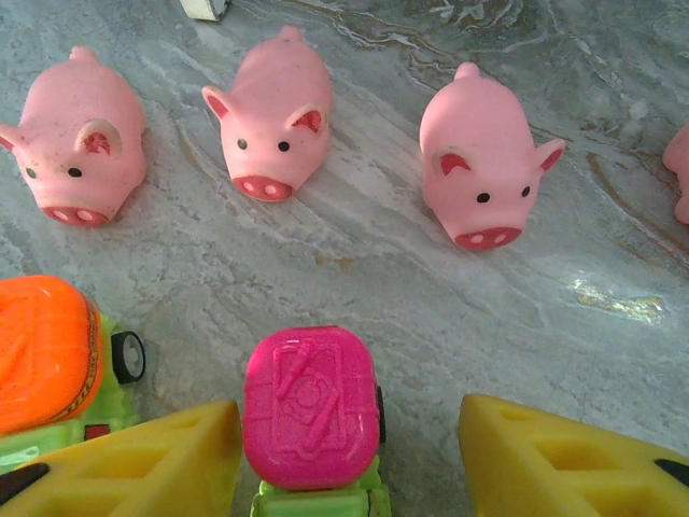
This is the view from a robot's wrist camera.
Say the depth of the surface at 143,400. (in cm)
Somewhere near 10.7 cm.
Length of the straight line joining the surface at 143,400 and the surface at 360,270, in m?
Approximately 0.066 m.
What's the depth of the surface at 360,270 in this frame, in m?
Maybe 0.120 m.
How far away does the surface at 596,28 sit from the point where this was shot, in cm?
About 15.5 cm.
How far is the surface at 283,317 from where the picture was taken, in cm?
The depth is 11.5 cm.
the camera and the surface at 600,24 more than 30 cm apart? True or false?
false
